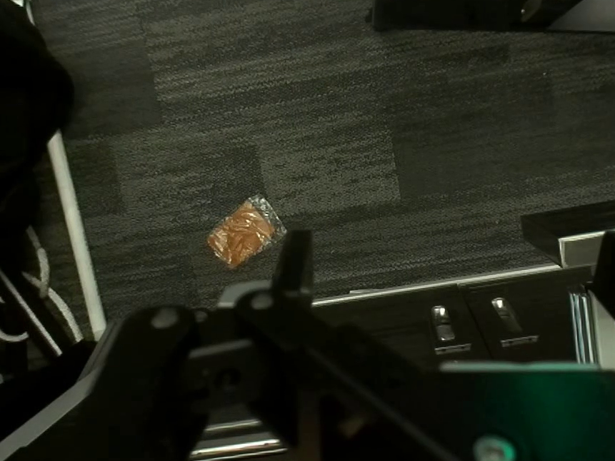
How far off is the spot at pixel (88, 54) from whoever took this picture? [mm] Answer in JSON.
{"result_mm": 1263}
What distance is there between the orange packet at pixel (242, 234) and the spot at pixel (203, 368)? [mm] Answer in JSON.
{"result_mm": 1171}
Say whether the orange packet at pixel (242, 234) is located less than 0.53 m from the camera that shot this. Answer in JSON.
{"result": false}
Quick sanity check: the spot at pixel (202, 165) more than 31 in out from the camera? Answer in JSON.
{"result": true}
